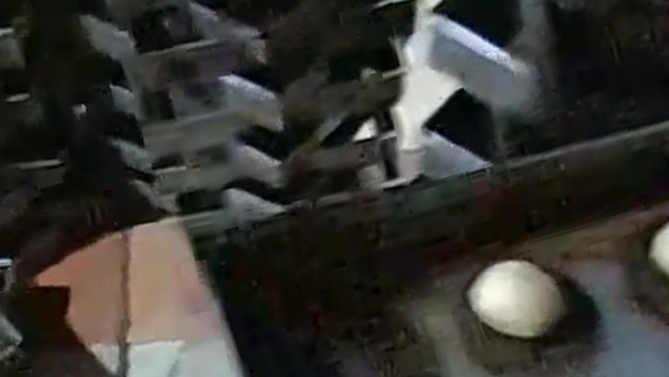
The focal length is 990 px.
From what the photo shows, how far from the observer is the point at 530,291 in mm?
637

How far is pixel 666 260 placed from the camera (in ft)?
2.22

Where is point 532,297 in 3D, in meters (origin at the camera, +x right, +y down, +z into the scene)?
(0.127, 0.070, 0.636)

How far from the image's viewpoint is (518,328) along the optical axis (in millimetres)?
631

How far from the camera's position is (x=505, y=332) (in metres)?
0.63

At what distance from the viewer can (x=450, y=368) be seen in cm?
63.1

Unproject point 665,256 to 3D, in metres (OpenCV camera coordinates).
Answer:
(0.223, 0.047, 0.676)

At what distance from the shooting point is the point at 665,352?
2.132 ft

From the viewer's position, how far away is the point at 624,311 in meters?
0.66

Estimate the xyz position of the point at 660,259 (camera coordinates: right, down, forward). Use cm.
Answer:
(21.9, 4.8, 67.7)

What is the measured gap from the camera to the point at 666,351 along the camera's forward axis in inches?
25.66

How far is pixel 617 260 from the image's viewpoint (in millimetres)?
684
